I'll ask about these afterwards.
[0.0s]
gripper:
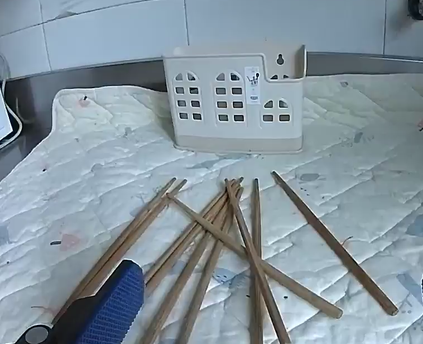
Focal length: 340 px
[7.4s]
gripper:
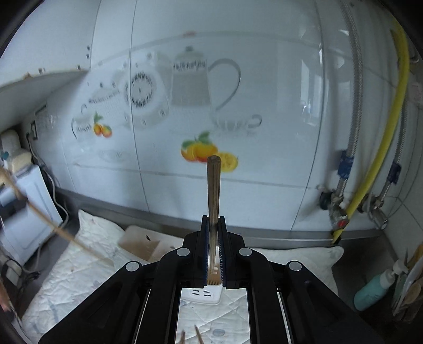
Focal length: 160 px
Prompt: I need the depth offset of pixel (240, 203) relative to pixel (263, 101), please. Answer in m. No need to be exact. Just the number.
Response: 0.09

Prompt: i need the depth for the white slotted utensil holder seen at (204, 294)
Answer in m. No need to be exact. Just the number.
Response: 0.25

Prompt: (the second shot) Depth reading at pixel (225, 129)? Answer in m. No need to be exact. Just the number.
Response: 0.25

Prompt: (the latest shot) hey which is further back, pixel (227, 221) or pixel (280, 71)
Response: pixel (227, 221)

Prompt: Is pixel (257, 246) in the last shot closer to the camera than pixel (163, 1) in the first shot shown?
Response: yes

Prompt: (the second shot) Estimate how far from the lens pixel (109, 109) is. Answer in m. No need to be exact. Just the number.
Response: 0.26

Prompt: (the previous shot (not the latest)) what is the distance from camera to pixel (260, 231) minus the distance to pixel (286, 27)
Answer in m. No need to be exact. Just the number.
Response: -0.17

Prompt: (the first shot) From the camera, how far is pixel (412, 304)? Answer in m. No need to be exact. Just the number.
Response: 0.23

